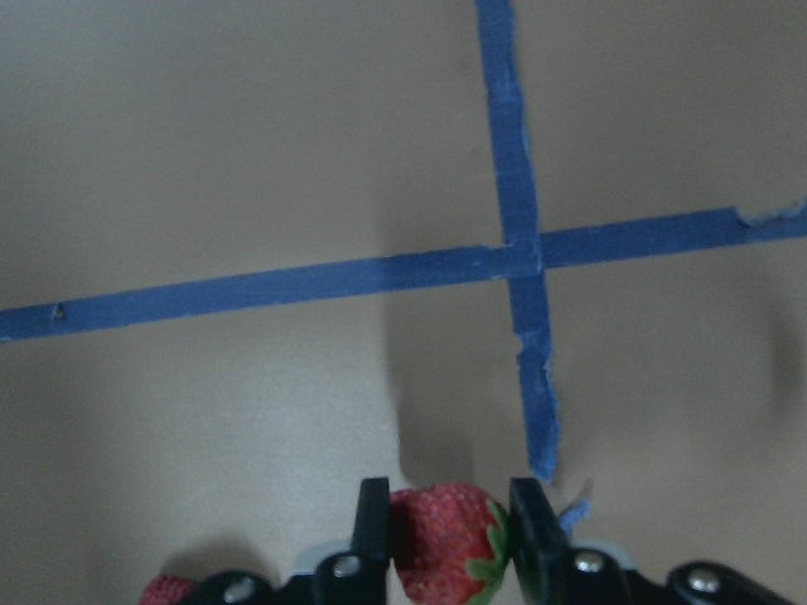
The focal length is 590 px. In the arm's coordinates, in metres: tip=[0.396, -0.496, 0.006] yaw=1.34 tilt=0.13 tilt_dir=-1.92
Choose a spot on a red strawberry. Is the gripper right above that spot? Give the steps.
Red strawberry: at (449, 528)
Going straight down, the gripper lands at: (449, 515)
Offset right in the picture ≈ 0.002 m
Offset up in the picture ≈ 0.008 m (measured in the arm's xy plane; from this camera angle, the point appears below the landing spot)
Picture right, in the arm's axes = (cos(yaw), sin(yaw)) = (cos(1.34), sin(1.34)) = (0.229, 0.973)
Picture up, in the arm's axes = (-sin(yaw), cos(yaw)) = (-0.973, 0.229)
Move = offset right × picture right + offset up × picture up = 0.002 × (0.229, 0.973) + 0.008 × (-0.973, 0.229) = (-0.007, 0.004) m
New position = tip + move = (0.396, -0.496) + (-0.007, 0.004) = (0.389, -0.492) m
Distance to move = √((-0.007)² + 0.004²) = 0.008 m
Lined up (within 0.02 m)? 0.008 < 0.02, so yes
